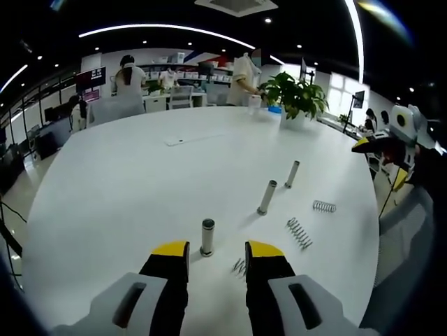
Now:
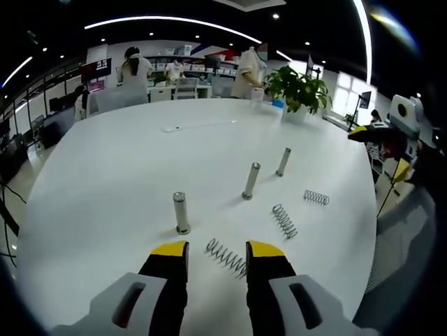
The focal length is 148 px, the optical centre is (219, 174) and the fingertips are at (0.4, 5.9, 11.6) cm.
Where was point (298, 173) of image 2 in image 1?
[305, 183]
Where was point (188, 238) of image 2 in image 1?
[213, 259]
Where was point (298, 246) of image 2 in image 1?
[311, 255]
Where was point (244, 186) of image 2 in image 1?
[259, 202]
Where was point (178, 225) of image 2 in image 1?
[202, 247]
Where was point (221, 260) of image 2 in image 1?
[240, 273]
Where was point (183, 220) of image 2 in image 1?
[208, 243]
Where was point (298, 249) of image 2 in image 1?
[311, 258]
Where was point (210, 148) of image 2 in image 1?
[217, 162]
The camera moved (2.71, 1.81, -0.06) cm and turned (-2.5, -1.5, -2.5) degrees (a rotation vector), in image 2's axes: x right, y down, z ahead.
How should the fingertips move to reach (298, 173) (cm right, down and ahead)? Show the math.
Match in image 1: (305, 183)
Lens distortion: too large to triangulate
Depth by eye ≈ 29.6 cm
Right of the camera ≈ 17.6 cm
Down from the camera ≈ -0.3 cm
From the fingertips = (right, down, depth) − fingertips = (17.6, -0.3, 29.6) − (0.4, 5.9, 11.6) = (17.2, -6.2, 18.0) cm
Between the fingers? no
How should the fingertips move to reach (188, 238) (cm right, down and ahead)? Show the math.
Match in image 1: (213, 259)
Lens distortion: noticeable, but triangulation still works here
Corrected for the turn = (213, 259) rotated by (2.5, 1.5, 2.5) degrees = (214, 250)
Parallax in x = 214 − 188 = 26 px
Pixels from centre = 214 − 219 = -5 px
Depth = (focal length × move right − pixels from centre × move ahead) / parallax = (148 × 2.71 − (-5) × (-0.06)) / 26 = (401.08 − 0.3) / 26 = 400.78 / 26 = 15.4 cm
Right of the camera ≈ -3.4 cm
Down from the camera ≈ 7.2 cm
From the fingertips = (right, down, depth) − fingertips = (-3.4, 7.2, 15.4) − (0.4, 5.9, 11.6) = (-3.8, 1.3, 3.8) cm
Between the fingers? no
